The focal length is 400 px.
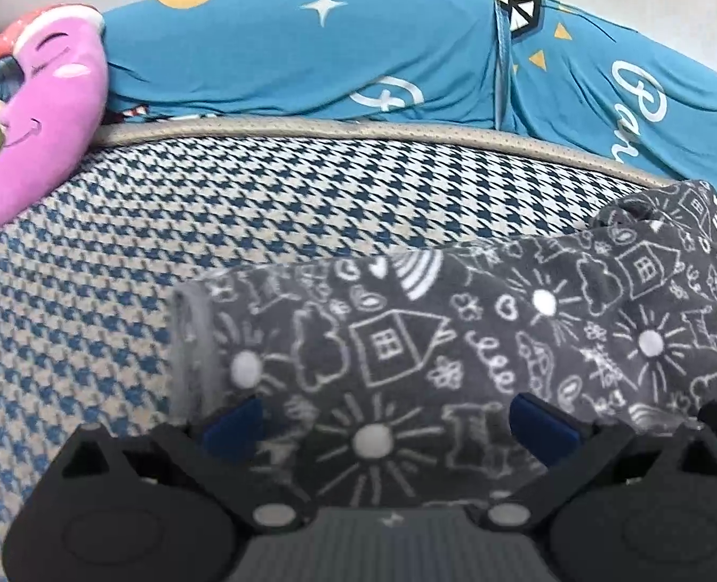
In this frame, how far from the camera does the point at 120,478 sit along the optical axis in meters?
0.064

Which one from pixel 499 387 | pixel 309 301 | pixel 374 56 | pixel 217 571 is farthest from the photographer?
pixel 374 56

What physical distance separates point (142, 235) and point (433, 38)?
334 millimetres

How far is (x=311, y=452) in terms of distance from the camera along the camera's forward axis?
0.513 feet

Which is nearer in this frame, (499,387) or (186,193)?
(499,387)

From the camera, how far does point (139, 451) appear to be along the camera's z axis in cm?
7.9

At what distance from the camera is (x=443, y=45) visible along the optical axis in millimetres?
345

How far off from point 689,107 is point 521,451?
461 mm

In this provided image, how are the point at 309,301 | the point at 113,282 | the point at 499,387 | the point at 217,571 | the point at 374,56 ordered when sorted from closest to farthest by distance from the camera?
the point at 217,571 < the point at 499,387 < the point at 309,301 < the point at 113,282 < the point at 374,56

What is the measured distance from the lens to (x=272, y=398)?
0.164m

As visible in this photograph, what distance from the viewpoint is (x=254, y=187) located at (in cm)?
32.3

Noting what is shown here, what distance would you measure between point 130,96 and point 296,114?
238mm

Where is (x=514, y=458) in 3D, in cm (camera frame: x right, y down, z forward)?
(6.8, 7.4, 15.3)

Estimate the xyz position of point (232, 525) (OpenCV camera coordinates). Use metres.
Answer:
(-0.022, 0.039, 0.056)

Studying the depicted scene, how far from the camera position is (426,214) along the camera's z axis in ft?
0.980

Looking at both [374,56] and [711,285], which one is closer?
[711,285]

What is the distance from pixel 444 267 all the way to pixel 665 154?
37.3cm

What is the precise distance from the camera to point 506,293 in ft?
0.664

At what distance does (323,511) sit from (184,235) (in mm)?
274

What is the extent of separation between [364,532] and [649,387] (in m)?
0.204

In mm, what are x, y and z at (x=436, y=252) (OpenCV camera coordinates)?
(44, -22, 222)

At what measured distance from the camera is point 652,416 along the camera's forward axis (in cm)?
16.3

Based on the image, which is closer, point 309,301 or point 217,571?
point 217,571
